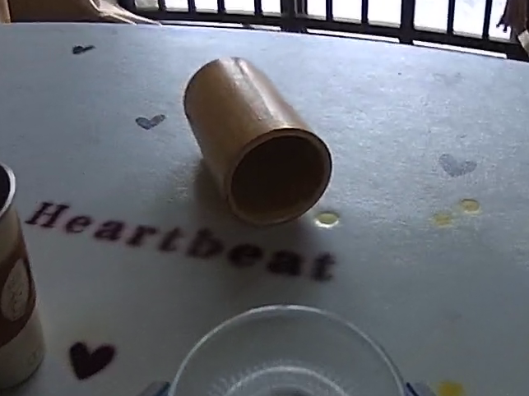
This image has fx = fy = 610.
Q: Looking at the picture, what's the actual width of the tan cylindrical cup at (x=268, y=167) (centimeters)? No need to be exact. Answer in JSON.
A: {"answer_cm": 6}
